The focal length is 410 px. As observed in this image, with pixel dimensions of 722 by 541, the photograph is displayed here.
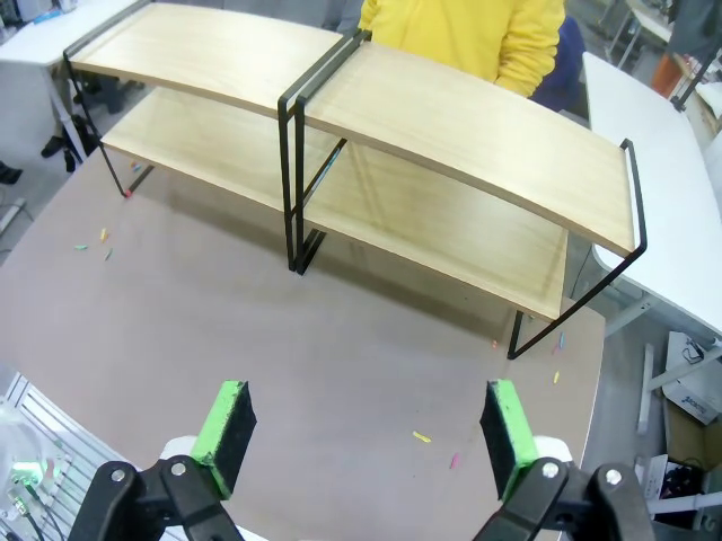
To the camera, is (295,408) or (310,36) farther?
(295,408)

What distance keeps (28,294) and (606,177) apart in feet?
3.220

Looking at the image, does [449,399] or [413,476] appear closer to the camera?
[413,476]

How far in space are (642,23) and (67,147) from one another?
13.833 ft

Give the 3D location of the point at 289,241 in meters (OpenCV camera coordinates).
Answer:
(-0.111, -0.057, 0.616)

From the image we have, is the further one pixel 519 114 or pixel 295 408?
pixel 295 408

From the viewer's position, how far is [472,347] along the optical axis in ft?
2.207

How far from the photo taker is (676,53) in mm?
1892

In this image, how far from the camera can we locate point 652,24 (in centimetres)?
235.6

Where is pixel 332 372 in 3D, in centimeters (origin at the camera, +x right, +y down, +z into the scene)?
(-4.6, 14.7, 62.5)

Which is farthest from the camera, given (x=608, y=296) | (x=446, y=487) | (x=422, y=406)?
(x=608, y=296)

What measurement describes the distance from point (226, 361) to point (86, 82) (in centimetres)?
236.0

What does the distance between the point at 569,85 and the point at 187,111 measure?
1743 millimetres

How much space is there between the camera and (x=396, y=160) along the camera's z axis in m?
0.641

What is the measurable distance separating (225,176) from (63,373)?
44.2 centimetres

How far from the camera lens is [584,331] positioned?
0.713 m

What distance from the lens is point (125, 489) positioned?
77 mm

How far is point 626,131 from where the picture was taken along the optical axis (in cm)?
110.0

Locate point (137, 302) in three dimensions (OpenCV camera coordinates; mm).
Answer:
(-391, 41, 634)

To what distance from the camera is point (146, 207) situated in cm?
72.5

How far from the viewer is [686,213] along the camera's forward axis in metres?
0.955

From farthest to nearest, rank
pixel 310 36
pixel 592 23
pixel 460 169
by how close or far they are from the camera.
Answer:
pixel 592 23
pixel 310 36
pixel 460 169

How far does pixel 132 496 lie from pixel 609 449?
6.268 ft
